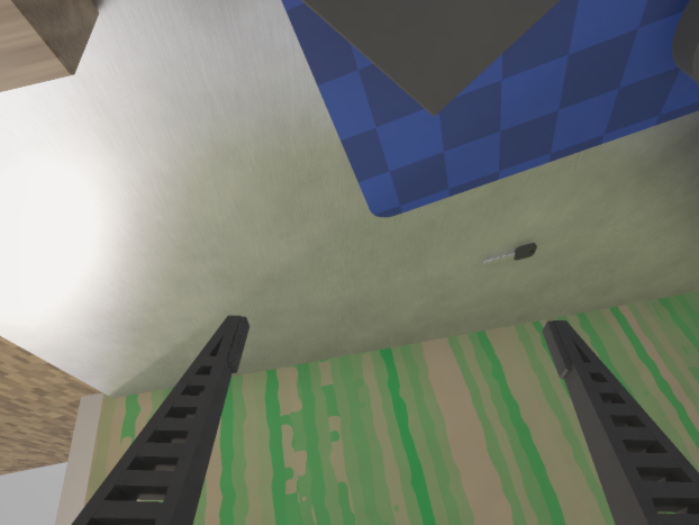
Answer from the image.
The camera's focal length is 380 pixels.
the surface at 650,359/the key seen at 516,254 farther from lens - The surface at 650,359
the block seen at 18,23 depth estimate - 11 cm
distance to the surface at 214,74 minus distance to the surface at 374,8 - 5 cm
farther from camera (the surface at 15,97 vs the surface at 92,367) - The surface at 92,367
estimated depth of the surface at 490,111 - 22 cm
